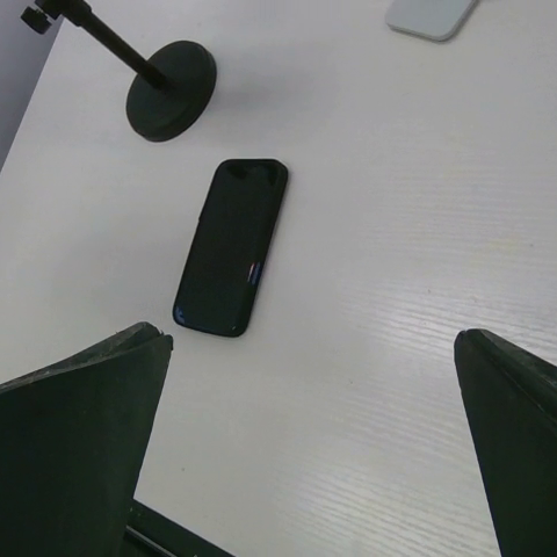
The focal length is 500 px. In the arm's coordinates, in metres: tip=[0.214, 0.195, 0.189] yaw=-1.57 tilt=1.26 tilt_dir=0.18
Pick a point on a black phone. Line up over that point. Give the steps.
Black phone: pixel (234, 229)
Where the gripper would land: (461, 396)
Offset right in the picture ≈ -0.170 m
Offset up in the picture ≈ 0.141 m
Picture right, in the arm's axes = (cos(yaw), sin(yaw)) = (cos(-1.57), sin(-1.57)) = (0.001, -1.000)
Picture up, in the arm's axes = (-sin(yaw), cos(yaw)) = (1.000, 0.001)
Move = offset right × picture right + offset up × picture up = -0.170 × (0.001, -1.000) + 0.141 × (1.000, 0.001) = (0.141, 0.170) m
Goal = tip + move = (0.214, 0.195) + (0.141, 0.170) = (0.355, 0.365) m
Length of the move = √(0.141² + 0.170²) = 0.221 m
Already lined up (within 0.02 m)? 0.221 ≥ 0.02, so no
